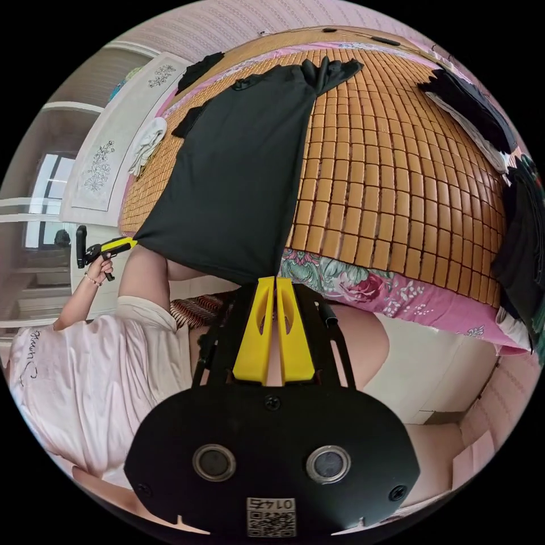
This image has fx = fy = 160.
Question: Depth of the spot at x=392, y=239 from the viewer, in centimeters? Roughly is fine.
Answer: 16

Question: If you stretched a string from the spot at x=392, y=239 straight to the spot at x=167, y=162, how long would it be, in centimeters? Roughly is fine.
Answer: 66

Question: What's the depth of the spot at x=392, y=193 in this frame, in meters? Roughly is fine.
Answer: 0.15

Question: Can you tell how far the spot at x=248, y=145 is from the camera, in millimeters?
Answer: 234

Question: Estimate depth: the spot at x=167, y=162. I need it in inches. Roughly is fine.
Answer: 15

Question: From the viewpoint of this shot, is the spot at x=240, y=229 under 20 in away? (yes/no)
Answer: Yes

